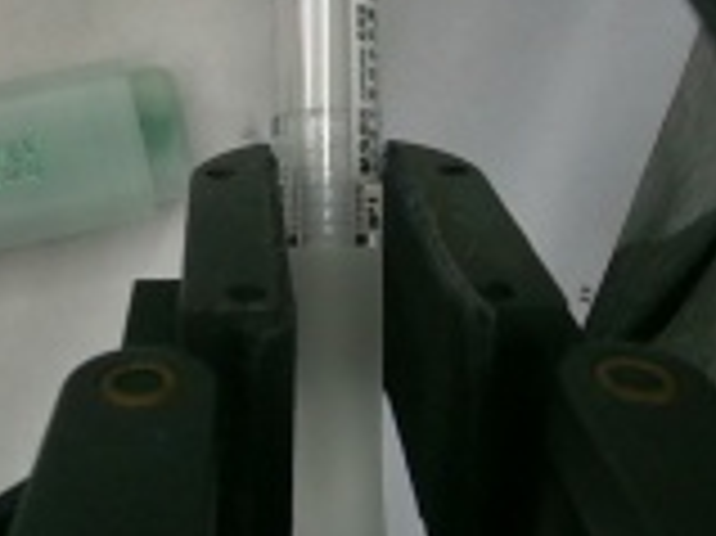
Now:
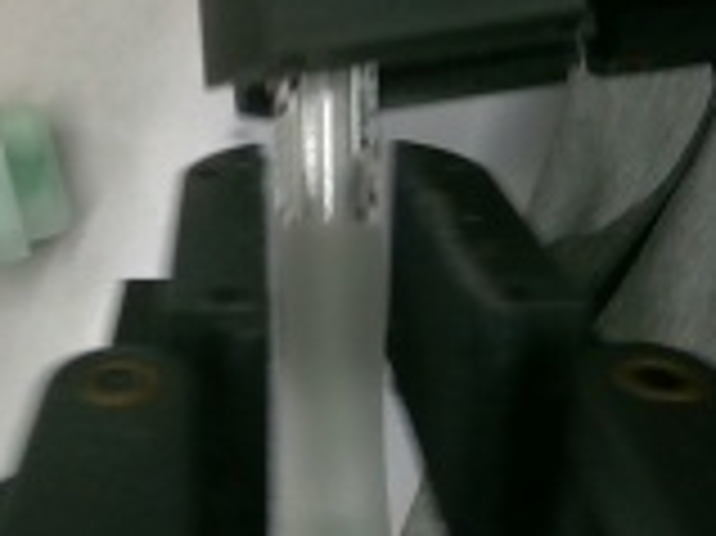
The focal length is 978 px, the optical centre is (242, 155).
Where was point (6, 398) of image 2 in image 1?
hidden
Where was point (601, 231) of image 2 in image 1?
[672, 238]
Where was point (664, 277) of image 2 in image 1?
out of view
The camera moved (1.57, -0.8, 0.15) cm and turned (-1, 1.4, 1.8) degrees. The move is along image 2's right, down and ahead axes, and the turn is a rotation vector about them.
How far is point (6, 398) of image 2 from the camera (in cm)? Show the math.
Match in image 1: hidden, so can't triangulate
Depth by eye ≈ 15.6 cm
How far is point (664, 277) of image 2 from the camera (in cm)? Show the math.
Match in image 1: out of view, so can't triangulate
Depth by eye ≈ 30.8 cm
